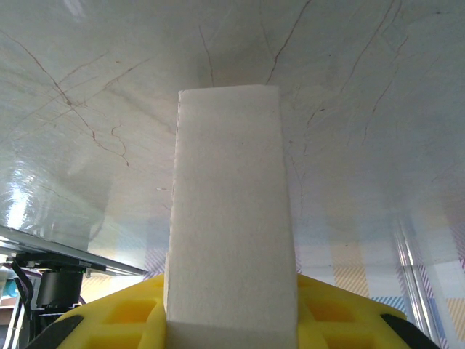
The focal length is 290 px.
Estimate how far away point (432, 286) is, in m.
0.70
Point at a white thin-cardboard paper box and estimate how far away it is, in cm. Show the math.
Position in the image: (231, 281)
Edges: (171, 217), (289, 217)
Size in pixels = 289 − 171 = 118 px
Actual size ≈ 2.9 cm
Distance = focal length × actual size / size in pixels = 290 × 2.9 / 118 = 7.1 cm
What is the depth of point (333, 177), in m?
0.17
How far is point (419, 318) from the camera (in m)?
0.72
